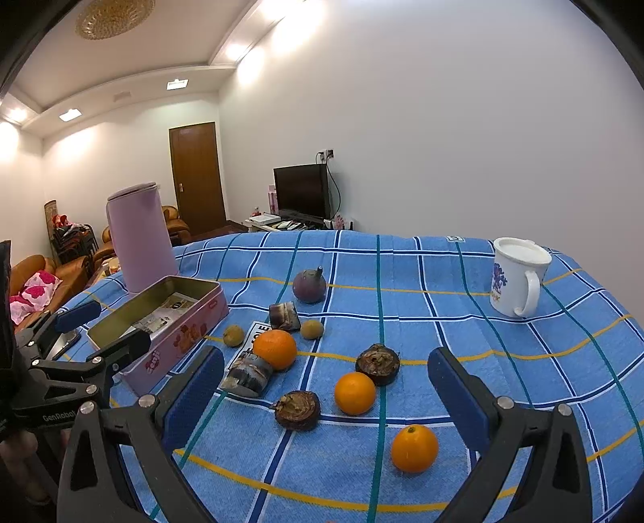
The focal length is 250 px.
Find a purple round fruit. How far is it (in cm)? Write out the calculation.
Pixel: (309, 284)
Opposite edges: (305, 270), (313, 303)
Size in the image = sqrt((313 - 305)^2 + (303 - 270)^2) = 34 px
Actual size: about 5.0 cm
Depth = focal length * actual size / size in the image = 250 * 5.0 / 34 = 36.8 cm
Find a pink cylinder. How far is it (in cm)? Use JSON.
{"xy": [135, 213], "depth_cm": 36.4}
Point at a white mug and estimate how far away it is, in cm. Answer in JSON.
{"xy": [522, 262], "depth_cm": 24.7}
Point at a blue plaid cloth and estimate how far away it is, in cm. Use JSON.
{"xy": [412, 295], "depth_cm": 36.6}
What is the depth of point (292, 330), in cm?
31.0
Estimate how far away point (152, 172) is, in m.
3.180
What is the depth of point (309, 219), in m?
2.005
